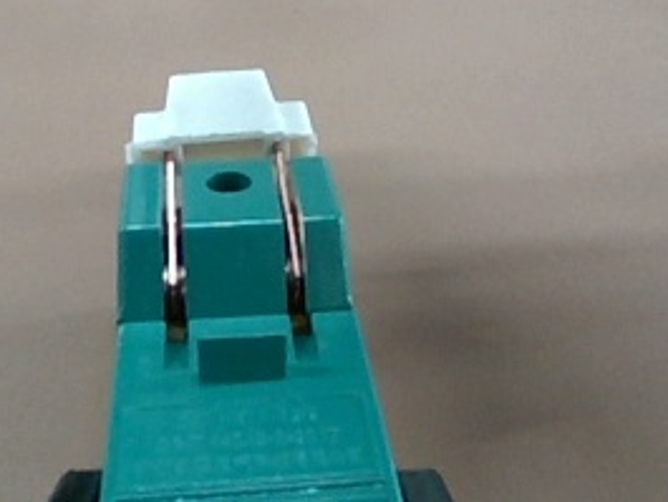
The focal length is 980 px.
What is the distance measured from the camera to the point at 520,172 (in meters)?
0.292

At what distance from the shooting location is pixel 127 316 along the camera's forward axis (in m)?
0.168

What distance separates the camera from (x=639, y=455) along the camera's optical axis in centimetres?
19.0

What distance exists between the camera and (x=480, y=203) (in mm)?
275

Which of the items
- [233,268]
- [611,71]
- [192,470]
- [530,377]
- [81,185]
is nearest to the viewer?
[192,470]

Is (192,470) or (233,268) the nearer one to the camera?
(192,470)

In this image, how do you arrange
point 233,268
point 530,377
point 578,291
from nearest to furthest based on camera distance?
point 233,268
point 530,377
point 578,291

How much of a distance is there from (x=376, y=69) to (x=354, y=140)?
0.064 meters

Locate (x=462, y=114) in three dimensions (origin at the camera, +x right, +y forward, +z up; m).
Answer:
(0.043, 0.329, 0.046)

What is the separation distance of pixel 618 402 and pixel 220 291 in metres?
0.088

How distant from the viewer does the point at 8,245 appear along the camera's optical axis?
0.249 meters

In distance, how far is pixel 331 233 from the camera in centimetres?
17.2

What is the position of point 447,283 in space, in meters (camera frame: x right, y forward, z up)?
(0.027, 0.239, -0.007)

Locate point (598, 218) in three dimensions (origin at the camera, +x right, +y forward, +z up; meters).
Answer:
(0.073, 0.270, 0.009)

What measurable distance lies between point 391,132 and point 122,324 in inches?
6.49

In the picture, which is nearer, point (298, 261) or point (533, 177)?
point (298, 261)

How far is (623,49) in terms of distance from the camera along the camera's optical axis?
0.389m

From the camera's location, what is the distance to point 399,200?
10.85 inches

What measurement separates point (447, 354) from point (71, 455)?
8.1cm

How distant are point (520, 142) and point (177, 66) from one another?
132 mm

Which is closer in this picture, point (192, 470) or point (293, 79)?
point (192, 470)

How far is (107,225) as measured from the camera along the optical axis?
25.9 cm

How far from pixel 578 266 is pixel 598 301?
0.051ft
